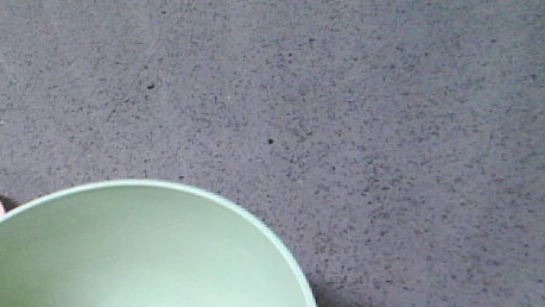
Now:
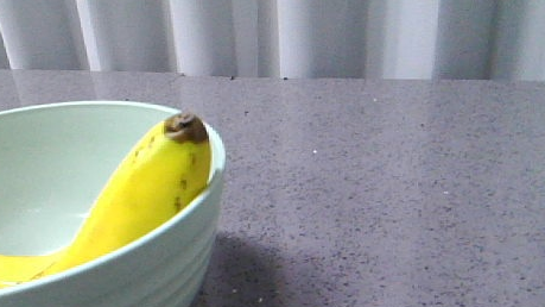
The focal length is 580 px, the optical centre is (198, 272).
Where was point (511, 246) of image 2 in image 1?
out of view
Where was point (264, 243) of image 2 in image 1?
[345, 294]
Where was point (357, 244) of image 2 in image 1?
[453, 302]
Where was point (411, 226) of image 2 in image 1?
[516, 273]
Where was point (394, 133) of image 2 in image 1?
[498, 93]
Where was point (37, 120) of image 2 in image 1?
[90, 200]
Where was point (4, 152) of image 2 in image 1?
[58, 235]
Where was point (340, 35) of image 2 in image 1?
out of view
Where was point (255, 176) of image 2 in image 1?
[330, 171]
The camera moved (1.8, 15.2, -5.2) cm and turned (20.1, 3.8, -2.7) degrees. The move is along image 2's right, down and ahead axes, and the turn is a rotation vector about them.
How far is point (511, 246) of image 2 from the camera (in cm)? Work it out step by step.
Same point in image 1: out of view, so can't triangulate
Depth by eye ~ 33.8 cm
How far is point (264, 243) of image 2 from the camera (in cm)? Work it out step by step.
Same point in image 1: (345, 294)
Lens distortion: small
Without the rotation = (345, 294) rotated by (-20.1, -3.8, 2.7) degrees = (308, 514)
Parallax in y = 514 - 243 = 271 px
Pixels from centre = 514 - 272 = 242 px
Depth = (focal length * move down - pixels from centre * move ahead) / parallax = (580 * 15.2 - 242 * (-5.2)) / 271 = (8816 - (-1258.4)) / 271 = 10074.4 / 271 = 37.2 cm
